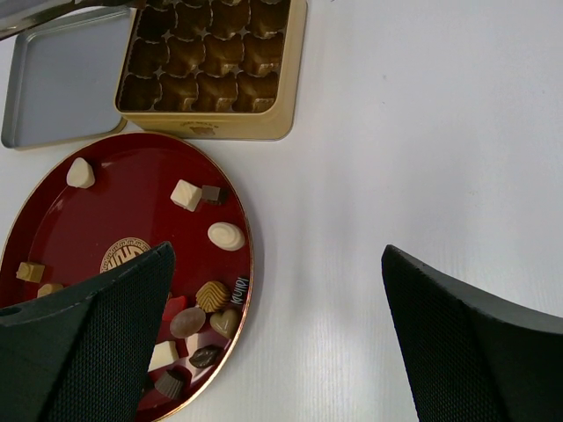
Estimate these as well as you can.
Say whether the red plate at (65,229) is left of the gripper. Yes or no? Yes
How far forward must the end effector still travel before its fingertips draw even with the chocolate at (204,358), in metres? 0.017 metres
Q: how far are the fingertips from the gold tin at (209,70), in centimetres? 29.4 centimetres
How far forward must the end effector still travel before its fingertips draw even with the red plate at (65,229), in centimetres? 15.9 centimetres
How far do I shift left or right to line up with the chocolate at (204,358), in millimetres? Left: 71 millimetres
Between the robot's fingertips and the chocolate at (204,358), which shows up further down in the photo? The chocolate at (204,358)
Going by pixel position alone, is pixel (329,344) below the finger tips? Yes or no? Yes
